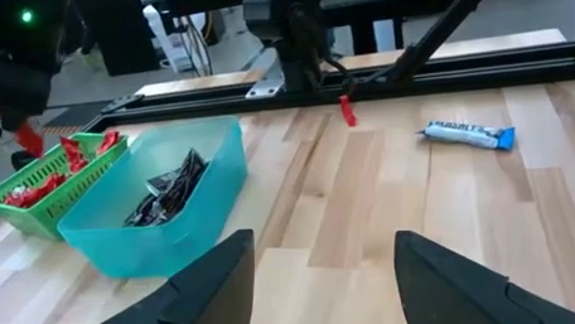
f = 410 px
> What's the depth to pixel 27,178 (inches)?
20.0 inches
> Tell me the distance from the camera to pixel 246,119. (Unit: inches)
23.7 inches
> What's the straight distance from pixel 27,178 over to pixel 285,241 (inches)?
14.1 inches
> Tell me the distance from the camera to pixel 470,1. (Unit: inches)
18.3 inches
> Say how far pixel 452,196 is from pixel 165,196. (Unit: inches)
10.7 inches
